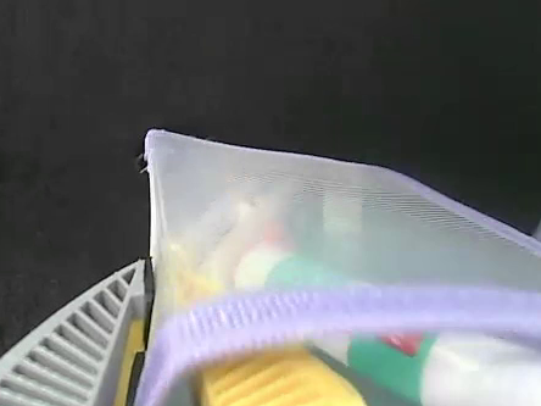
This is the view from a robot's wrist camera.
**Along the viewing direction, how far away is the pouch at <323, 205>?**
Roughly 25.7 cm from the viewpoint.

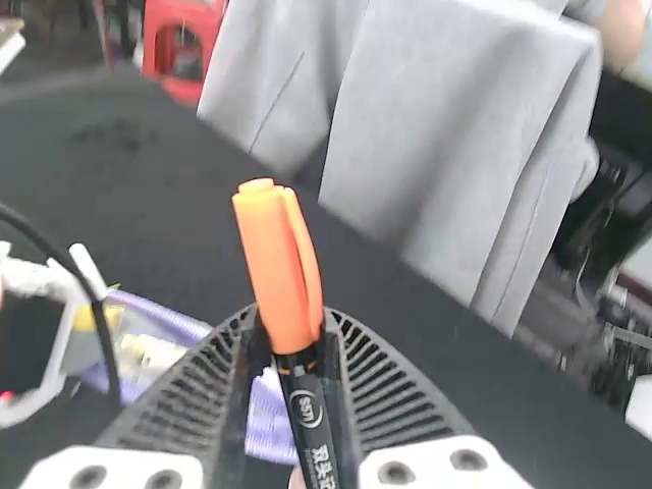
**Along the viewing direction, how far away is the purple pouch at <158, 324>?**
Roughly 38.9 cm from the viewpoint.

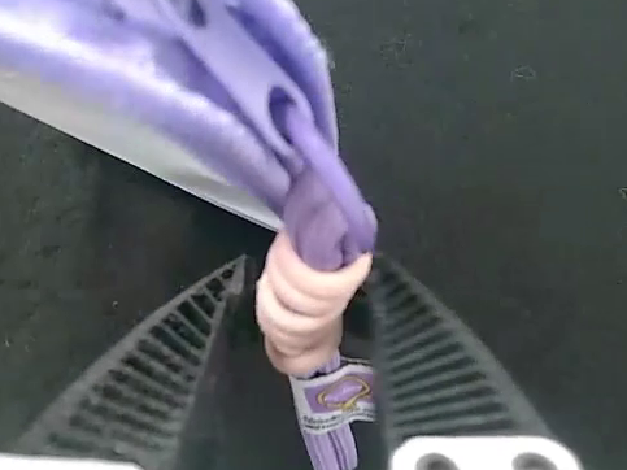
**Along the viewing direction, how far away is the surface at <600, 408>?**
Roughly 22.5 cm from the viewpoint.

